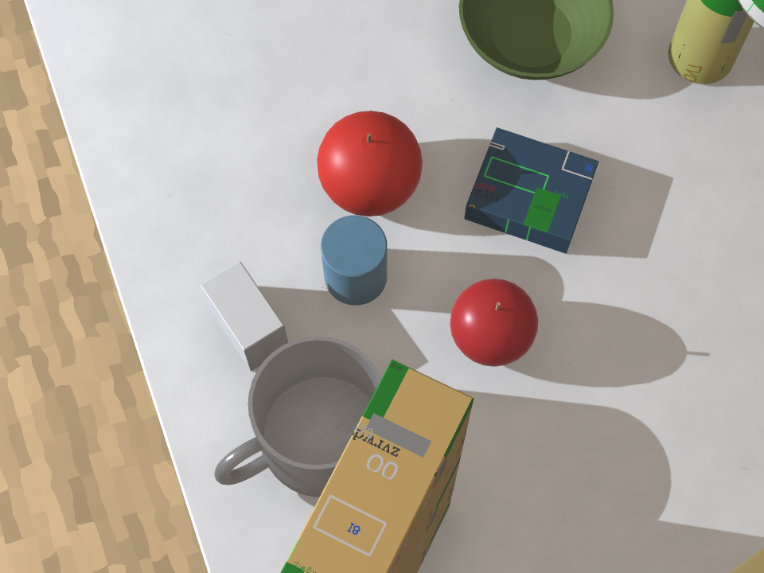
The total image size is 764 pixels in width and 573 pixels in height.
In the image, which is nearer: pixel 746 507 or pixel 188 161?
pixel 746 507

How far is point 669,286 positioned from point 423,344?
0.632 ft

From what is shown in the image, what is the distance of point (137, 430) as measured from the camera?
65.81 inches

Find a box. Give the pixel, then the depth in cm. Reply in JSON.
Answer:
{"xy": [531, 190], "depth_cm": 98.6}

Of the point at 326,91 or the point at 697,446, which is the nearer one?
the point at 697,446

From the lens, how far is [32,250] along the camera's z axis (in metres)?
1.761

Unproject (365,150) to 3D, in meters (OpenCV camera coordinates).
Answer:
(-0.012, -0.099, 0.948)

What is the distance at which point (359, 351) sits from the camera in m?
0.876

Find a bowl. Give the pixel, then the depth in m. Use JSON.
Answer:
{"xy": [536, 34], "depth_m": 1.061}

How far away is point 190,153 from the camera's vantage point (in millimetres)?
1029

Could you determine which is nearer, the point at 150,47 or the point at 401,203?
the point at 401,203

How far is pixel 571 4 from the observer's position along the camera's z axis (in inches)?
41.93

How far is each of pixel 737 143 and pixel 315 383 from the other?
38.4 centimetres

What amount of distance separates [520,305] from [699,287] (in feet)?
0.512

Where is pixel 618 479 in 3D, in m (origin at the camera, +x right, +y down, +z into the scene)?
(0.170, 0.138, 0.935)

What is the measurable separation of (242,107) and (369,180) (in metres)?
0.155

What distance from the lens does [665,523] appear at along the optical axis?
924 mm

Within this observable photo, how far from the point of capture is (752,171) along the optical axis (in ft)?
3.351

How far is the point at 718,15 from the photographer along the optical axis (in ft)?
3.134
